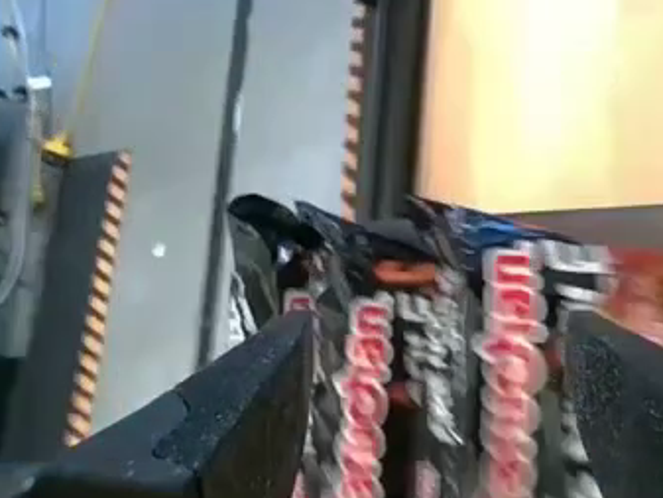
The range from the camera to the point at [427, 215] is 19cm.
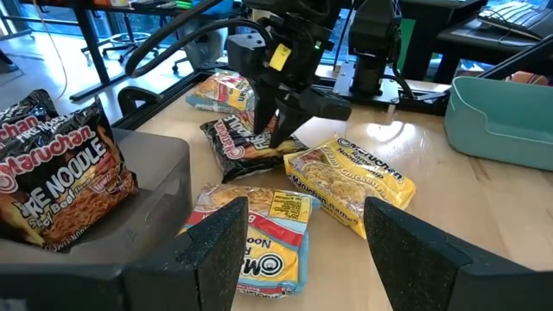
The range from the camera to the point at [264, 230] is 27cm.
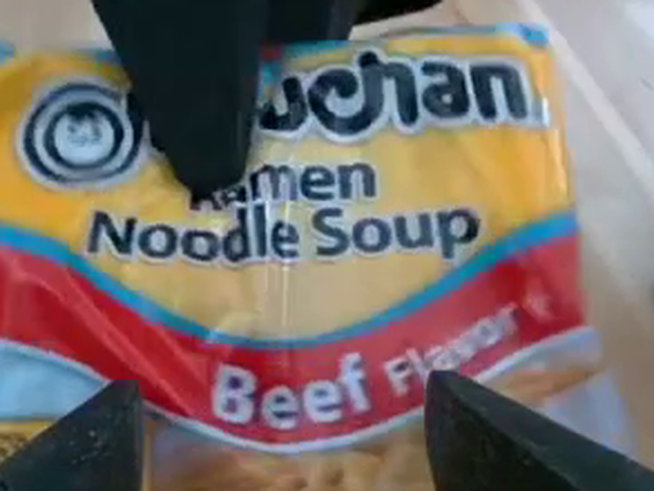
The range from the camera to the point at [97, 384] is 11cm.
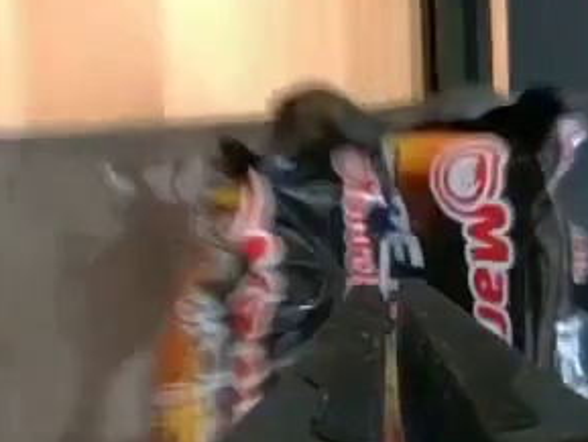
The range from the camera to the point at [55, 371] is 23cm.
